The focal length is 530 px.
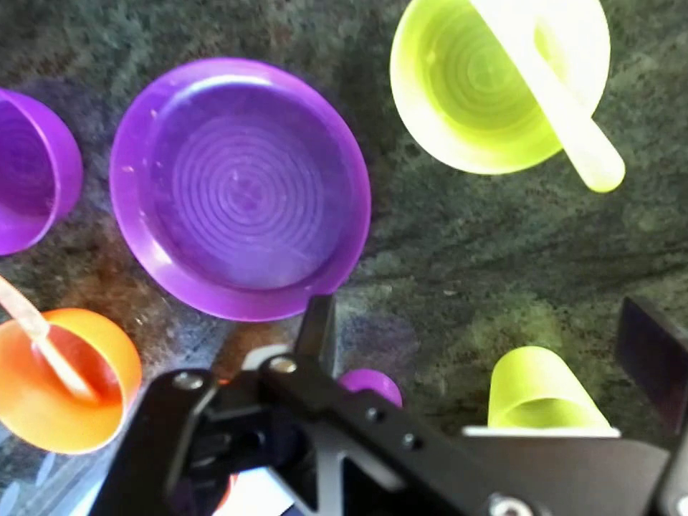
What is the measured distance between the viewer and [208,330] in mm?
434

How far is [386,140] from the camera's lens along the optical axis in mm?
361

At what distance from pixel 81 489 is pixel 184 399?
0.514m

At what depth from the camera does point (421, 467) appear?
77mm

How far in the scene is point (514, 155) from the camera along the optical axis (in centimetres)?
31.2

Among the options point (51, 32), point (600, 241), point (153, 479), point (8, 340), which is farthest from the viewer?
point (8, 340)

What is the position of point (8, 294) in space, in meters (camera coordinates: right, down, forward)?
(-0.229, 0.025, 0.375)

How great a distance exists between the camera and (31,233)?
40.2 centimetres

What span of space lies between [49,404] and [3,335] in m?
0.080

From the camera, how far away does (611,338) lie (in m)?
0.376

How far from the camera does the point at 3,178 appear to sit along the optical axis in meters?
0.417

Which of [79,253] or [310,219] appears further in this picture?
[79,253]

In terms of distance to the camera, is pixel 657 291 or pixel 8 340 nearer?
pixel 657 291

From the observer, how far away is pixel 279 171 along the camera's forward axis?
0.377m

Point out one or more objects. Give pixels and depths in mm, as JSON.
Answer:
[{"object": "green cup", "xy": [533, 385], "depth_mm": 326}]

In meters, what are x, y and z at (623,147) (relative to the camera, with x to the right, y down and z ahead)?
(0.183, -0.072, 0.333)

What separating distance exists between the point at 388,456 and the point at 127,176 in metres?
0.360

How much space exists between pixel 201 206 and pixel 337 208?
10.3cm
